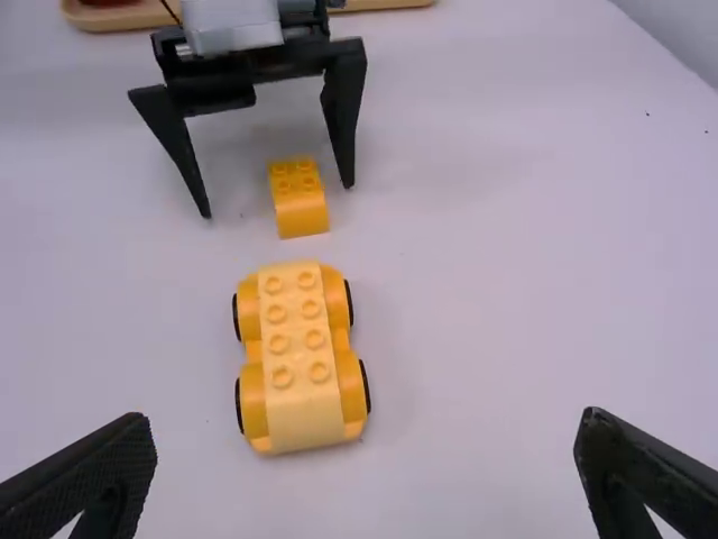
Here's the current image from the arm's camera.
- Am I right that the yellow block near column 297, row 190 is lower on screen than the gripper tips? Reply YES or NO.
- NO.
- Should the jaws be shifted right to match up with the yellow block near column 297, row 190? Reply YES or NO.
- NO
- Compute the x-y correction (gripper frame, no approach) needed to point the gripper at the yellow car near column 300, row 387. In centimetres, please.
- The gripper should go 2.7 cm left and 5.3 cm down.
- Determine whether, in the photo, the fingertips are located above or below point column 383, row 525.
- The fingertips appear above point column 383, row 525 in the photo.
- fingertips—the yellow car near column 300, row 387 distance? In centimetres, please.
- That's about 9.8 cm.
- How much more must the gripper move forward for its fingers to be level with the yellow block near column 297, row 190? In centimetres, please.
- Estimated 20.1 cm.
